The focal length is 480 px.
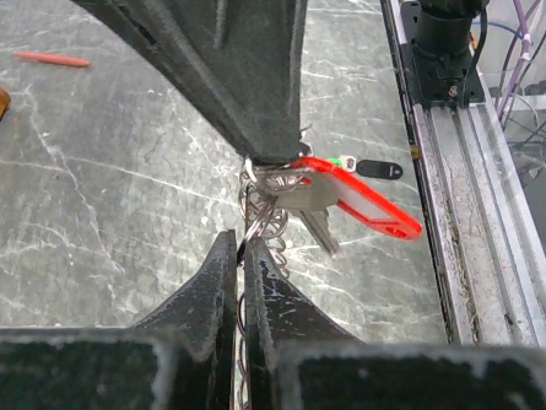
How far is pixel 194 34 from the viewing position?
12.3 cm

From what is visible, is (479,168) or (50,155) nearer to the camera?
(479,168)

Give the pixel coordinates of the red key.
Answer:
(367,203)

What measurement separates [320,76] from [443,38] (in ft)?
0.494

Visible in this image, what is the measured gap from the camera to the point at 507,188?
0.493 metres

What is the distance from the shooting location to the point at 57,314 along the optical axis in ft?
1.519

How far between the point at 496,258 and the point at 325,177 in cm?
36.7

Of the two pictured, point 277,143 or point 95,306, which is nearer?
point 277,143

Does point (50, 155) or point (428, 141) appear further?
point (50, 155)

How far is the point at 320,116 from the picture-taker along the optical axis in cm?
57.7

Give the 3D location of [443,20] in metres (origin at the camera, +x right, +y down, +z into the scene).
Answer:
(0.189, -0.205, 0.534)

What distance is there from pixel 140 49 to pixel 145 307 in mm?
365

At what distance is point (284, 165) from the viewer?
0.444ft

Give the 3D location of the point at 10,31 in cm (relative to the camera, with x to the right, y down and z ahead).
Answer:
(-43.2, -28.6, 75.6)

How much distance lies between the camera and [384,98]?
1.912ft

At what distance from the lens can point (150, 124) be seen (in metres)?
0.599

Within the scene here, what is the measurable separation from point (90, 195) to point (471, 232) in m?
0.409

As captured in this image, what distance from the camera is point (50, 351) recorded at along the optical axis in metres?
0.033
